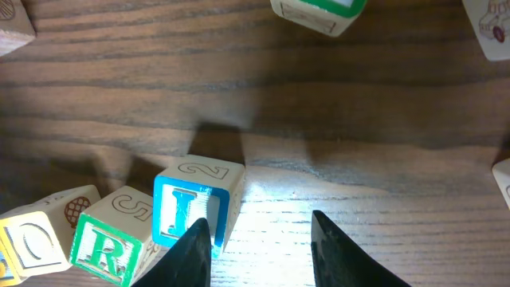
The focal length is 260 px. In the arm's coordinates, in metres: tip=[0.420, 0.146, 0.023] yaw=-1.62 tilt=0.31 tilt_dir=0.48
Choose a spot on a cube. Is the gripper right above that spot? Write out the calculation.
Cube: at (199, 186)
Where the gripper would land: (262, 203)
Offset right in the image ≈ -0.021 m
Offset up in the image ≈ 0.017 m
Image right, in the arm's axes = (cos(yaw), sin(yaw)) = (cos(-1.62), sin(-1.62)) = (-0.049, -0.999)
Image up, in the arm's axes = (-sin(yaw), cos(yaw)) = (0.999, -0.049)
Move = offset right · image right + offset up · image up = -0.021 · (-0.049, -0.999) + 0.017 · (0.999, -0.049) = (0.018, 0.020) m
Target = tip + move = (0.420, 0.146) + (0.018, 0.020) = (0.438, 0.166) m
Length of the move = √(0.018² + 0.020²) = 0.027 m
Lined up (within 0.02 m)? 0.027 ≥ 0.02, so no
